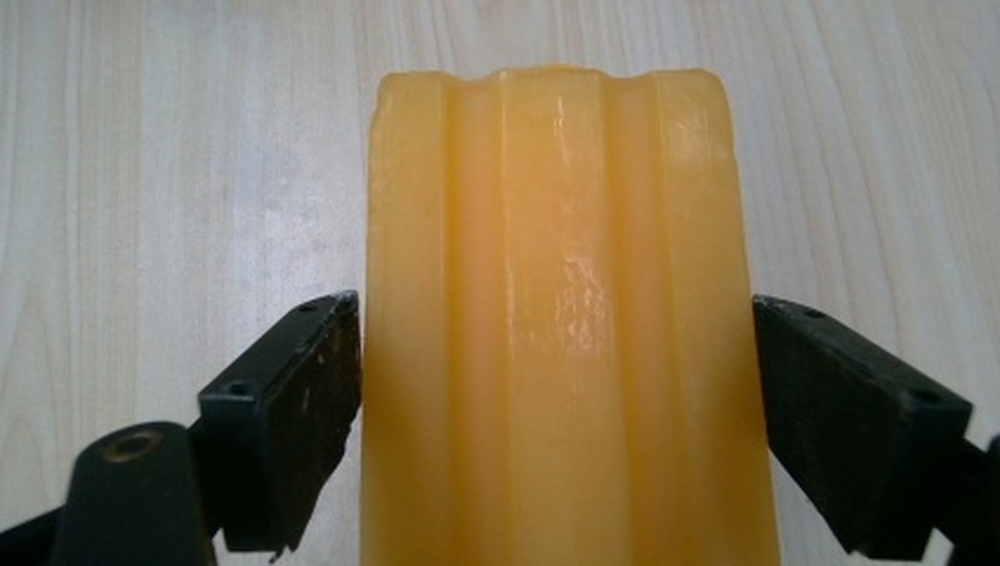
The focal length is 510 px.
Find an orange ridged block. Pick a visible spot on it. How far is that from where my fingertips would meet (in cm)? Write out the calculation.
Where the fingertips would meet: at (539, 312), depth ~ 11.2 cm
Orange ridged block: at (564, 442), depth ~ 7.4 cm
Forward = object depth - fingertip depth = 7.4 - 11.2 = -3.8 cm
Right of the fingertips ~ 0.1 cm
Down from the fingertips ~ 1.7 cm
Total distance = sqrt(forward**2 + right**2 + down**2) = sqrt((-3.8)**2 + 0.1**2 + 1.7**2) = 4.2 cm
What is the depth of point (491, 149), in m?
0.083
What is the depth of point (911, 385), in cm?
6.3
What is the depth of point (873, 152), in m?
0.191
